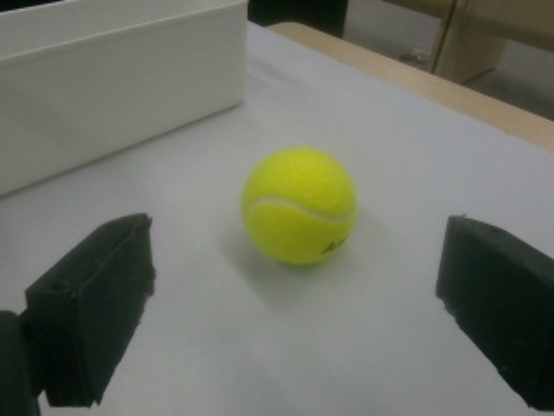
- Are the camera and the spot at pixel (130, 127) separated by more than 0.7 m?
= No.
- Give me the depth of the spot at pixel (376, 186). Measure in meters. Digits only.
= 0.287
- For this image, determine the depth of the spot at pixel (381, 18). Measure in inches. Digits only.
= 105.5
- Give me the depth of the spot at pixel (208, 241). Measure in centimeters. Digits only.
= 24.3
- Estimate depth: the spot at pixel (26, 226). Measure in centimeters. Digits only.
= 24.8
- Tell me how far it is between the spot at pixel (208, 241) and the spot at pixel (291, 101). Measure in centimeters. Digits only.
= 19.8
